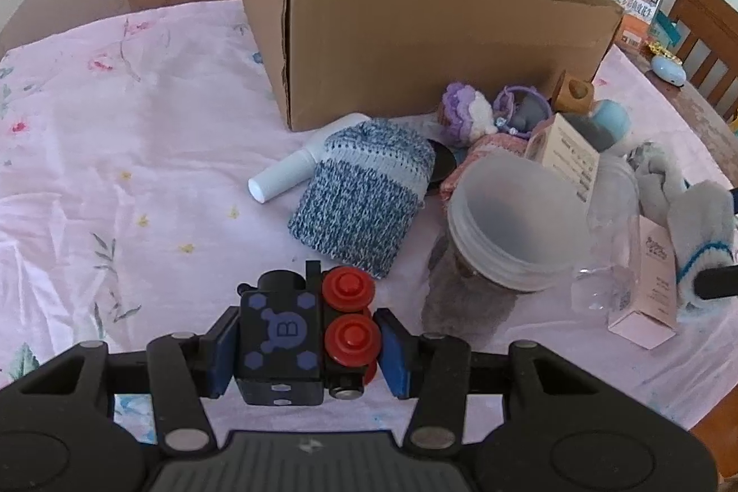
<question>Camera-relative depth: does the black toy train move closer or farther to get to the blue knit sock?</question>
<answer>farther</answer>
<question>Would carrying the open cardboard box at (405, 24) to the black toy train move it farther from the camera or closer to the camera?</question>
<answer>closer</answer>
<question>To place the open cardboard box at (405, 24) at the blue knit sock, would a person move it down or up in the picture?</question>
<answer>down</answer>
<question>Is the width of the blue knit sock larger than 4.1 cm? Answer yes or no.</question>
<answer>yes</answer>
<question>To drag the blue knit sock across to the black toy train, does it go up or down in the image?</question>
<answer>down</answer>
